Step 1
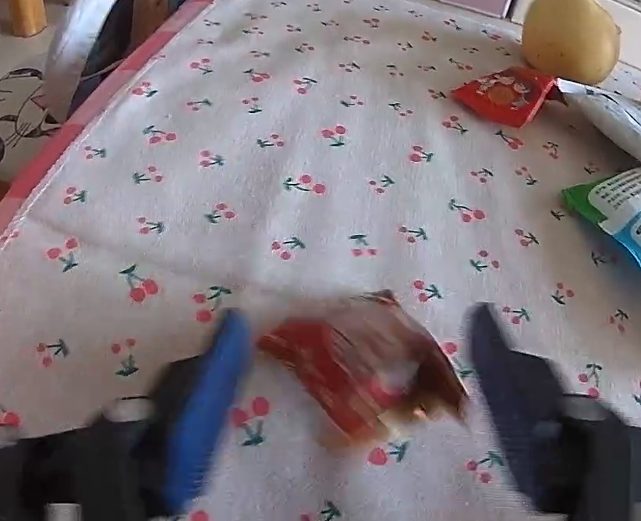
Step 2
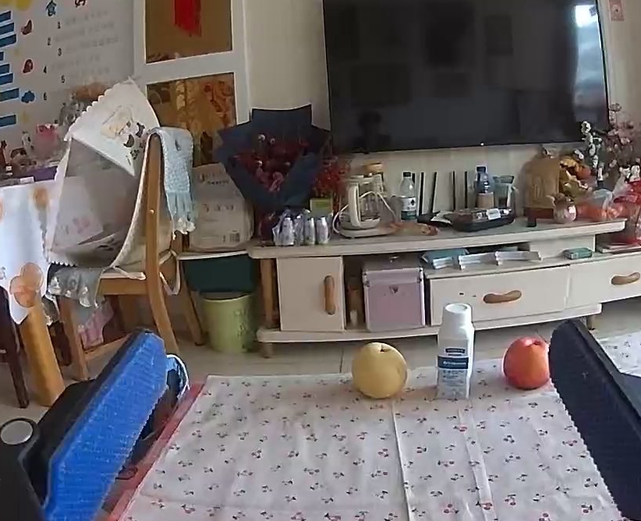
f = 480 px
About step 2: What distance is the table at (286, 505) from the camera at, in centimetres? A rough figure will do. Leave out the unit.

47

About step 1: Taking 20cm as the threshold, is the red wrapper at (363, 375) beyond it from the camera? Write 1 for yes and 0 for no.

0

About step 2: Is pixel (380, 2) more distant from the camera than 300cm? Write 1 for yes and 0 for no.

0

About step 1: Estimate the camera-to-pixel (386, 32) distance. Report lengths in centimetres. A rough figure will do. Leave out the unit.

33

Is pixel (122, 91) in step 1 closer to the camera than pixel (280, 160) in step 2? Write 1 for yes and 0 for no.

1

